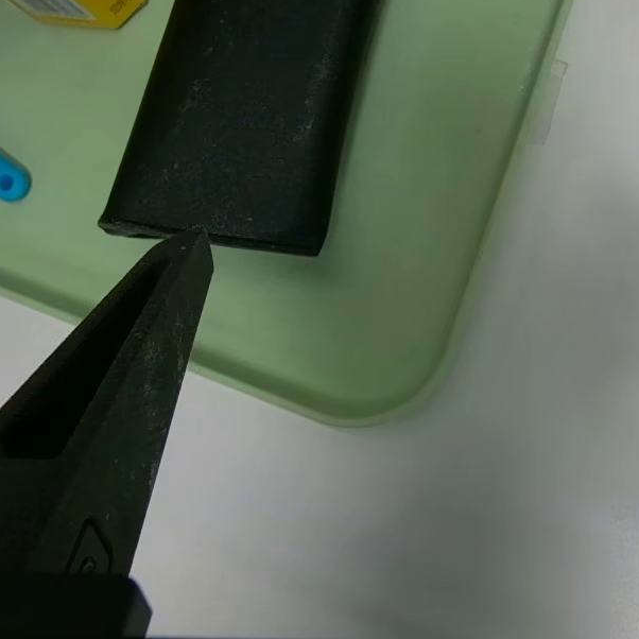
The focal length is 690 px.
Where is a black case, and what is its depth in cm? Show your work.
Pixel: (229, 163)
Edges: (164, 38), (354, 86)
Apparent span = sqrt((354 - 164)^2 + (86 - 38)^2) = 196 px
True span ≈ 6.5 cm
Distance = focal length * true span / apparent span = 690 * 6.5 / 196 = 22.9 cm
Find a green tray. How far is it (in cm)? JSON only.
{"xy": [328, 330], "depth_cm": 23.5}
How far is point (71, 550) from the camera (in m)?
0.069
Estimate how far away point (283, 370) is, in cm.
23.6
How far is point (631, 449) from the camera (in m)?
0.210
